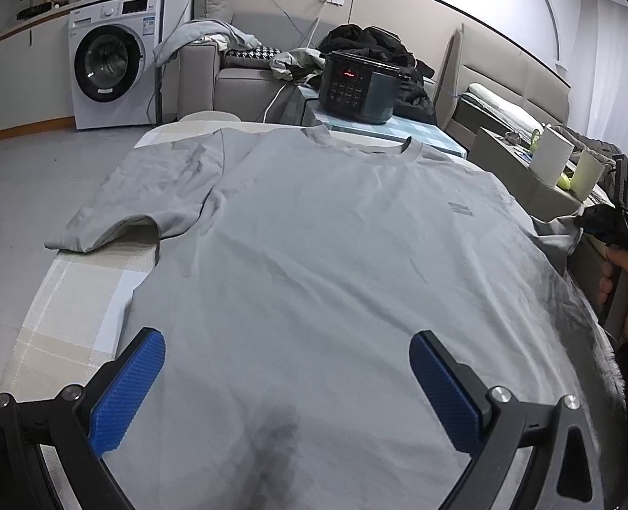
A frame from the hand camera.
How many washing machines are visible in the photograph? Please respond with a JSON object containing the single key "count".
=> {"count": 1}
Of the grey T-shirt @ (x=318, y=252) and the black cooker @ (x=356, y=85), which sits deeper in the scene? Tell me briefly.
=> The black cooker sits farther back.
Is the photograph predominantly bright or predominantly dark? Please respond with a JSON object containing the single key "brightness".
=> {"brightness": "bright"}
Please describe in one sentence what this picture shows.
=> A grey T-shirt is spread out on a table covered with a checked cloth, with two blue-padded gripper fingers in the foreground and a living space containing a washing machine, a sofa and a black electric cooker behind it.
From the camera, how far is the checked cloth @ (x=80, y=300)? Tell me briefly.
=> 207 millimetres, roughly.
